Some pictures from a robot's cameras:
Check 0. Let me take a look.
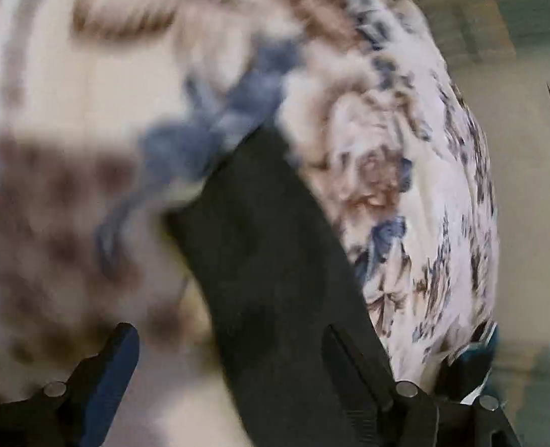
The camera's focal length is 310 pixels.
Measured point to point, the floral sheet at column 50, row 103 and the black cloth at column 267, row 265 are 0.14 m apart.
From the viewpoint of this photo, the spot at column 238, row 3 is 0.17 m away.
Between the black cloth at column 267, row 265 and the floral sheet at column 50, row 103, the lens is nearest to the floral sheet.
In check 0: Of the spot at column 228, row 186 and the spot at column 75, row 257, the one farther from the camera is the spot at column 228, row 186.
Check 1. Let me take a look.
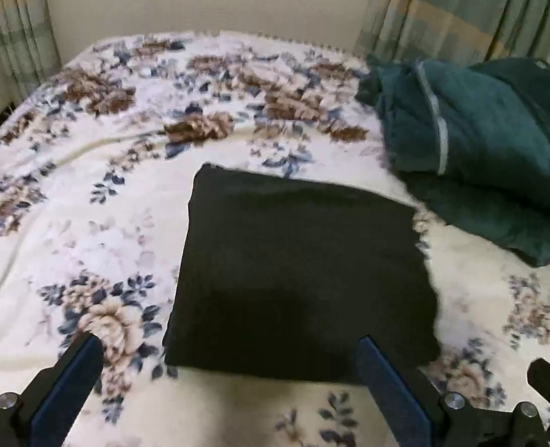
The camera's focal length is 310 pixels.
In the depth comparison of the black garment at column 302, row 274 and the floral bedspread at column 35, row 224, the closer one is the black garment.
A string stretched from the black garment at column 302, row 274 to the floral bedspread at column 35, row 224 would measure 0.45 m.
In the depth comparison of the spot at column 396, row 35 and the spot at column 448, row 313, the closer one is the spot at column 448, row 313.
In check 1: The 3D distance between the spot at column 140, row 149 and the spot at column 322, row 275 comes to 0.43 m.
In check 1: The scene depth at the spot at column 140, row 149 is 0.55 m.
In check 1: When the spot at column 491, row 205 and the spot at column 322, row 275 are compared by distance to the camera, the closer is the spot at column 322, row 275.
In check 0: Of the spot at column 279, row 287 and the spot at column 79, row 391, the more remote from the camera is the spot at column 279, row 287.
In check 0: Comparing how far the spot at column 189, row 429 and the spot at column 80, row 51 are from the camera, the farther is the spot at column 189, row 429.
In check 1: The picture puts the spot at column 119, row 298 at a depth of 0.37 m.
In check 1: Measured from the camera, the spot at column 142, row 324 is 0.36 m away.
